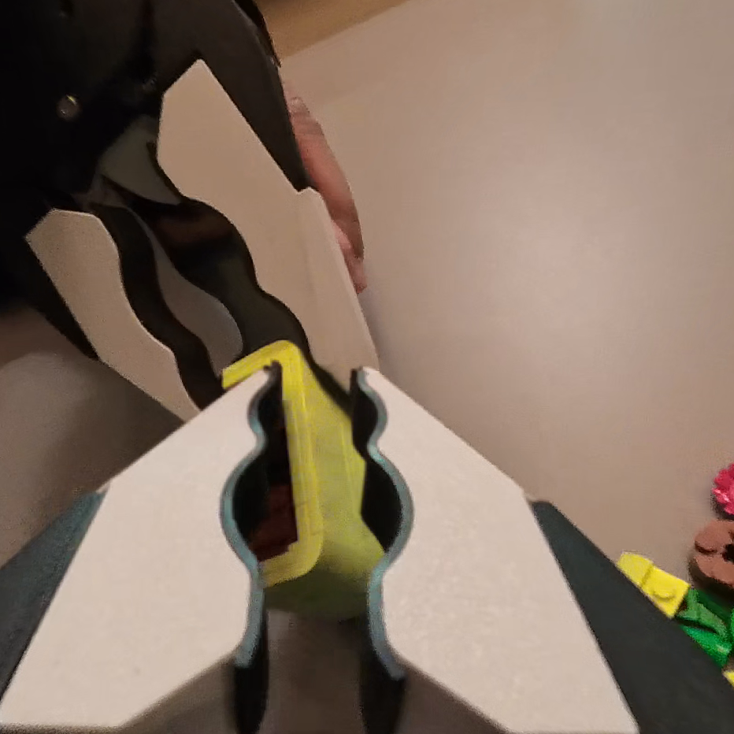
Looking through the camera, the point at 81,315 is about 17.8 cm away.
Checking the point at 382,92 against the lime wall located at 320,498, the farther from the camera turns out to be the point at 382,92.
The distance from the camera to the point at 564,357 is 19.6 cm.
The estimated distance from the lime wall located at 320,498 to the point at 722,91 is 20.4 cm.
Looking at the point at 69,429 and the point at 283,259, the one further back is the point at 69,429.
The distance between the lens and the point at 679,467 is 16.9 cm.
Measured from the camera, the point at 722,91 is 23.8 cm away.
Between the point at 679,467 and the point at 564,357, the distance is 4.5 cm.
